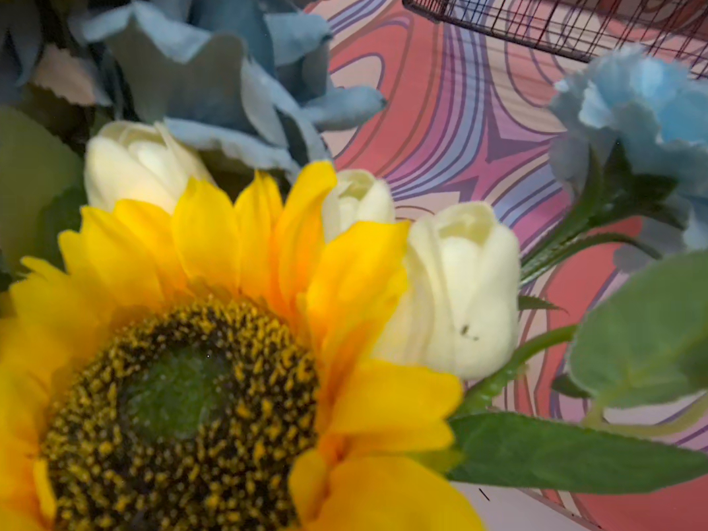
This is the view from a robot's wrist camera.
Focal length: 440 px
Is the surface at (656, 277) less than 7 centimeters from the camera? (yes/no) no
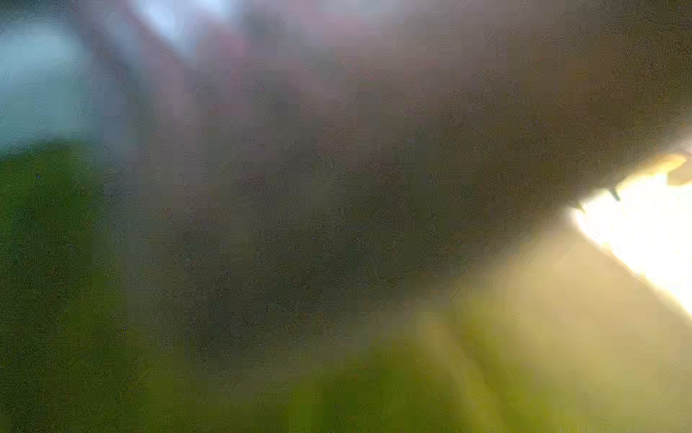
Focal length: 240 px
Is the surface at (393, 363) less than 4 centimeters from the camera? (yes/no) no
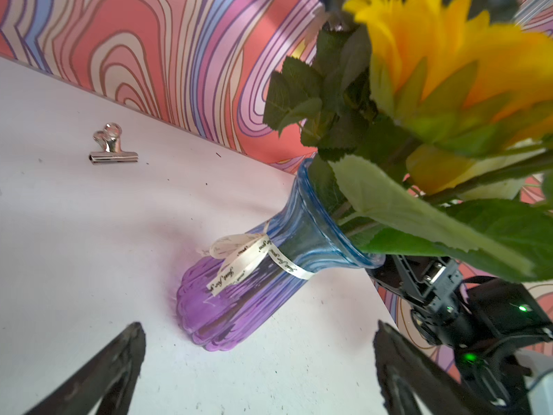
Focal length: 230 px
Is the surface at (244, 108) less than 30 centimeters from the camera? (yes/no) no
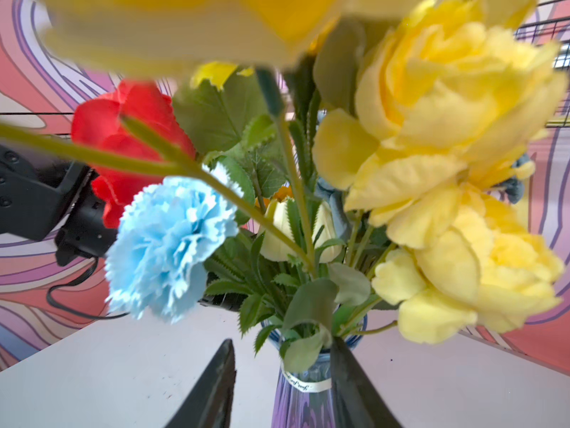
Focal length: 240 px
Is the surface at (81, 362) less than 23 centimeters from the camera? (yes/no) no
